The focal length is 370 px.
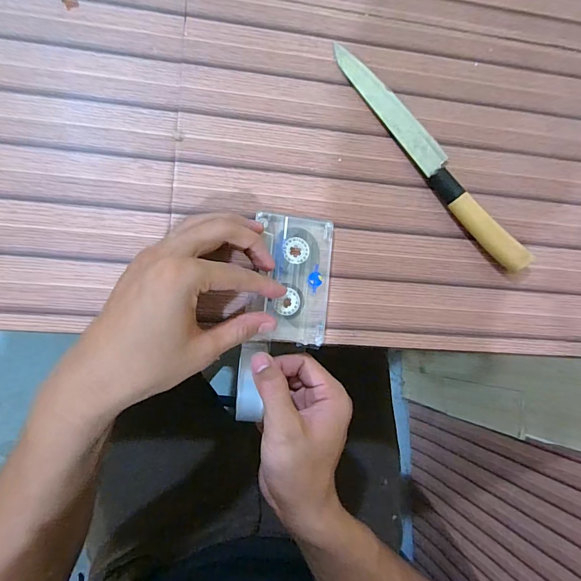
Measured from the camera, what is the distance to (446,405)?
90.4 centimetres

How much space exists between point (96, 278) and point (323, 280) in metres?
0.176

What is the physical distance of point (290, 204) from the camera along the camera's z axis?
1.028 ft

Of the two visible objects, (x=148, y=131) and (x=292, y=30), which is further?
(x=292, y=30)

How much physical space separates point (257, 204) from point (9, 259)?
0.192m

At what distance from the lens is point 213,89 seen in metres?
0.312

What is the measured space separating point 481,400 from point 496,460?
115 millimetres

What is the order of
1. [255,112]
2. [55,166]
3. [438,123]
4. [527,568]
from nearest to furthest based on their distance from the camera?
[55,166], [255,112], [438,123], [527,568]

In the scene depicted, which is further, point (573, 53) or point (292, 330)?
point (573, 53)

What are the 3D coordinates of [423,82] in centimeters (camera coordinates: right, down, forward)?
(12.0, -18.8, 35.1)

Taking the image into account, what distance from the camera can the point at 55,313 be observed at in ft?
0.872

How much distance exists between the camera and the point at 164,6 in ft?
1.036

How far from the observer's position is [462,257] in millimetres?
339

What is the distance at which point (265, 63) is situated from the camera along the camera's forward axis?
326 mm

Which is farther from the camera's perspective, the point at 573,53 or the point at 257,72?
the point at 573,53

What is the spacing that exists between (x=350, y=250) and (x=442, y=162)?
0.116 meters

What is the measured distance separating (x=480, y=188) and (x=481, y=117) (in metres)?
0.068

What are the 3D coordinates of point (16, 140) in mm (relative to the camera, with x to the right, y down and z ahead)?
(-211, -115, 279)

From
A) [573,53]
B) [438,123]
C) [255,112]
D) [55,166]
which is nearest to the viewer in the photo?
[55,166]

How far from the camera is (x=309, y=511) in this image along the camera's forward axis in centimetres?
25.9

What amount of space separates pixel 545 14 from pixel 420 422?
0.894m

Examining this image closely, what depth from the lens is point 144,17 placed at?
31.1 centimetres

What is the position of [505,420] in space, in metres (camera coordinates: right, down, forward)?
(0.405, 0.247, 0.723)
